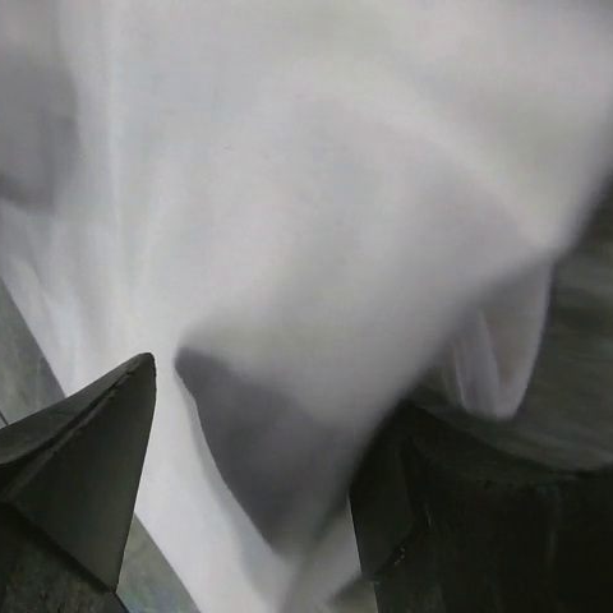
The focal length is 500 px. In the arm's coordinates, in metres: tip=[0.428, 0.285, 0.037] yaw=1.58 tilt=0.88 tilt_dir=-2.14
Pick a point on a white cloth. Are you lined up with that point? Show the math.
White cloth: at (275, 197)
Spot straight below the gripper: (243, 366)
Offset right in the picture ≈ 0.013 m
Offset up in the picture ≈ 0.053 m
Picture right, in the arm's axes = (cos(yaw), sin(yaw)) = (cos(1.58), sin(1.58)) = (-0.009, 1.000)
Picture up, in the arm's axes = (-sin(yaw), cos(yaw)) = (-1.000, -0.009)
Move = offset right × picture right + offset up × picture up = 0.013 × (-0.009, 1.000) + 0.053 × (-1.000, -0.009) = (-0.053, 0.013) m
New position = tip + move = (0.428, 0.285) + (-0.053, 0.013) = (0.375, 0.298) m
Length of the move = √((-0.053)² + 0.013²) = 0.055 m
Lined up (within 0.02 m)? 0.055 ≥ 0.02, so no
